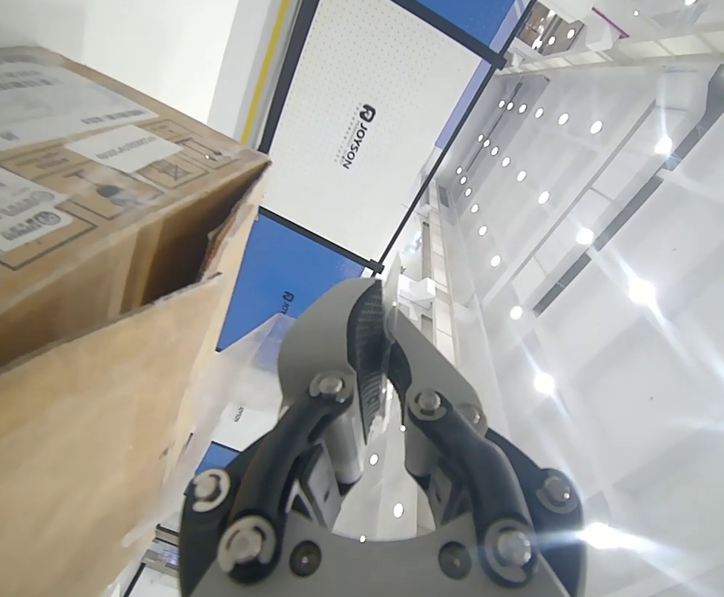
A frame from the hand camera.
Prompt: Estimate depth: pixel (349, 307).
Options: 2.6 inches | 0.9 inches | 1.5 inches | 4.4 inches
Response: 4.4 inches

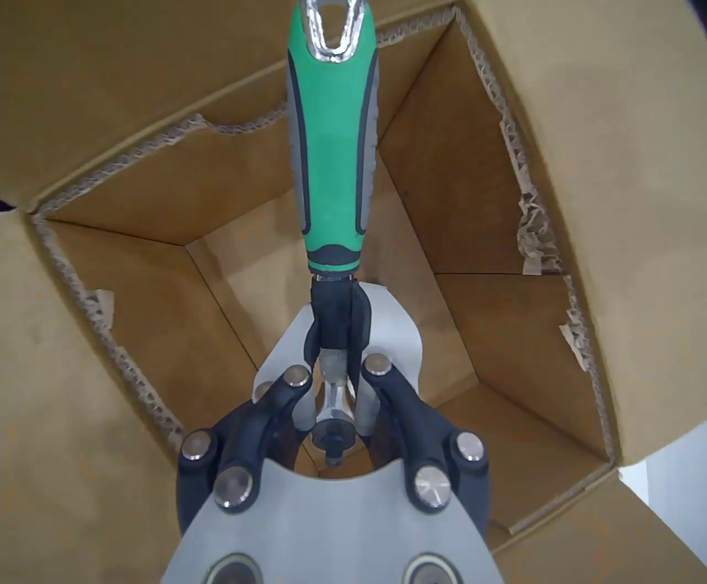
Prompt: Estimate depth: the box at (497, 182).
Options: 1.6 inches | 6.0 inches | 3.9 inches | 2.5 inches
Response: 6.0 inches

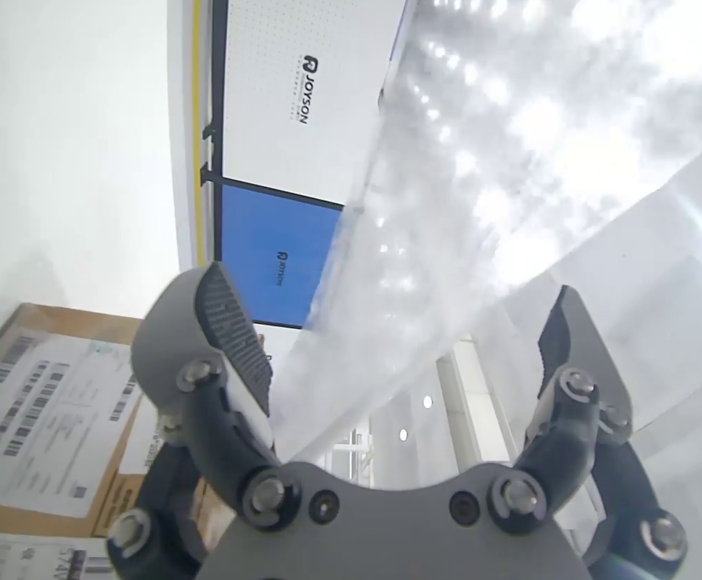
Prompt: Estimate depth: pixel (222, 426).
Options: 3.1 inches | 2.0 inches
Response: 3.1 inches

